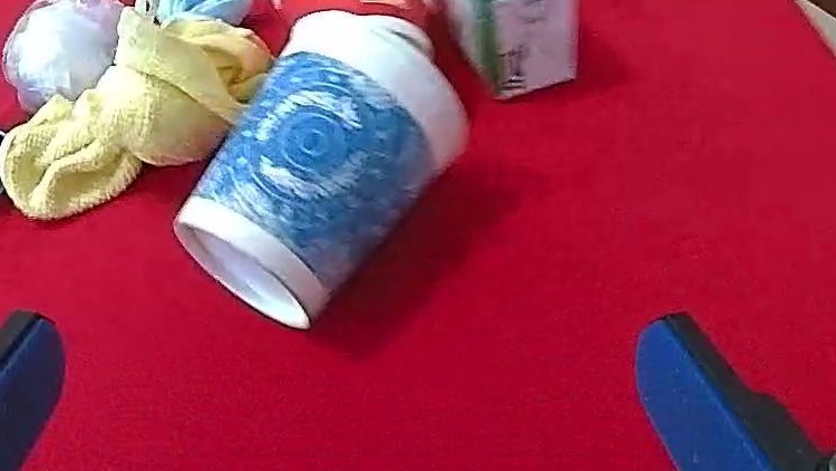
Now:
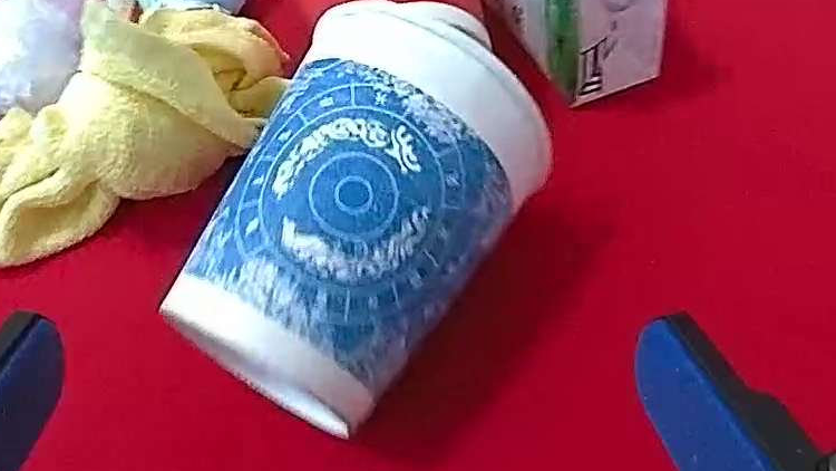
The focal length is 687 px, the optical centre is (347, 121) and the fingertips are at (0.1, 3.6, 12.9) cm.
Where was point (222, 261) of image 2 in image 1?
[219, 186]
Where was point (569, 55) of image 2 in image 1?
[492, 57]
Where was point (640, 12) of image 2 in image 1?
[550, 24]
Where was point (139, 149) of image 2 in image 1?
[159, 123]
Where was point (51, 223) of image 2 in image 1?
[85, 185]
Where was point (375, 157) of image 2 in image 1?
[328, 117]
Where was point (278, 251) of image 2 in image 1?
[257, 177]
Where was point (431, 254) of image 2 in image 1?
[367, 187]
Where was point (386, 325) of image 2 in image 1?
[332, 232]
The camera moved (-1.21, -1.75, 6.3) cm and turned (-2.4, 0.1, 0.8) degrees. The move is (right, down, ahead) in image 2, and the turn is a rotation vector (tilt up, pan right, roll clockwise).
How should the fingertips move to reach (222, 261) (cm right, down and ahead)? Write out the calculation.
In image 1: (219, 186)
Lens distortion: small
With the camera's turn undone = (219, 186) rotated by (2.4, -0.1, -0.8) degrees = (219, 159)
Parallax in y = 159 - 261 = -102 px
Pixels from centre = 159 - 121 = 38 px
Depth = (focal length * move down - pixels from centre * move ahead) / parallax = (687 * (-1.75) - 38 * 6.3) / (-102) = (-1202.25 - 239.4) / (-102) = -1441.65 / (-102) = 14.1 cm
Right of the camera = (x - centre x) * depth / focal length = (222 - 347) * 14.1 / 687 = -2.6 cm
Down from the camera = (y - centre y) * depth / focal length = (261 - 121) * 14.1 / 687 = 2.9 cm
From the fingertips = (right, down, depth) - fingertips = (-2.6, 2.9, 14.1) - (0.1, 3.6, 12.9) = (-2.7, -0.7, 1.2) cm
Would closing now pinch that exact spot? maybe
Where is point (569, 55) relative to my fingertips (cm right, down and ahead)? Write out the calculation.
In image 1: (492, 57)
Lens distortion: small
With the camera's turn undone = (492, 57) rotated by (2.4, -0.1, -0.8) degrees = (490, 26)
Parallax in x = 490 - 569 = -79 px
Pixels from centre = 490 - 347 = 143 px
Depth = (focal length * move right - pixels from centre * move ahead) / parallax = (687 * (-1.21) - 143 * 6.3) / (-79) = (-831.27 - 900.9) / (-79) = -1732.17 / (-79) = 21.9 cm
Right of the camera: about 7.3 cm
Down from the camera: about -2.2 cm
From the fingertips = (right, down, depth) - fingertips = (7.3, -2.2, 21.9) - (0.1, 3.6, 12.9) = (7.2, -5.8, 9.0) cm
Would closing now pinch that exact spot? no
